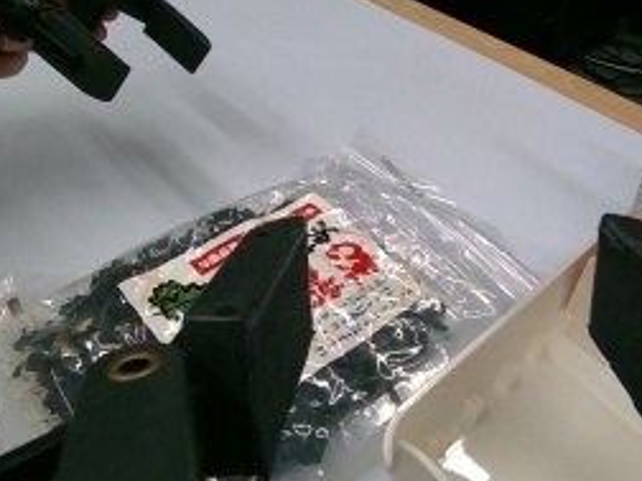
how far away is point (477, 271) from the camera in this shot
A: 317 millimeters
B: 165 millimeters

A

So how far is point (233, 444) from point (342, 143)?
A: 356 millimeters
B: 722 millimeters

A

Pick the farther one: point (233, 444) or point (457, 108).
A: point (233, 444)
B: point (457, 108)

B

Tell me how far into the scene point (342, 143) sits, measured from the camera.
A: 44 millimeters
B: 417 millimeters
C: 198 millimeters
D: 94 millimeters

B

